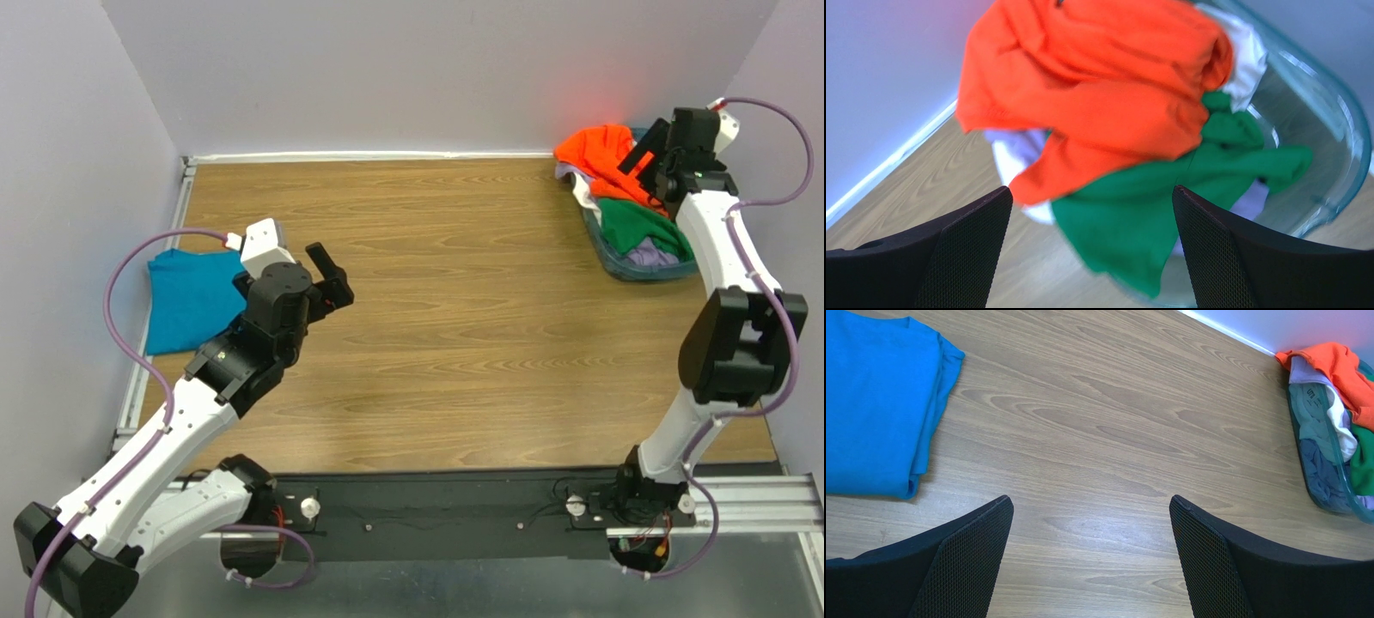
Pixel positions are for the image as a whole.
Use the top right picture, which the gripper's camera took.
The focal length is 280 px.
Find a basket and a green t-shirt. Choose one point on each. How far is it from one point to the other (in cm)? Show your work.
Basket: at (1340, 128), depth ~ 27.3 cm
Green t-shirt: at (1128, 218), depth ~ 23.4 cm
Difference across the image ~ 22.9 cm
Depth difference = 27.3 - 23.4 = 3.9 cm
Straight-line distance = sqrt(difference across the image**2 + depth difference**2) = sqrt(22.9**2 + 3.9**2) = 23.2 cm
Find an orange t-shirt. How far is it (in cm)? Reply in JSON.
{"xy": [1102, 84], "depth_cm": 23.3}
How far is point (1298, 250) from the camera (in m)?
0.062
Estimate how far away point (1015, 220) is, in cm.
38.2
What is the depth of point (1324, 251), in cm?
6.0
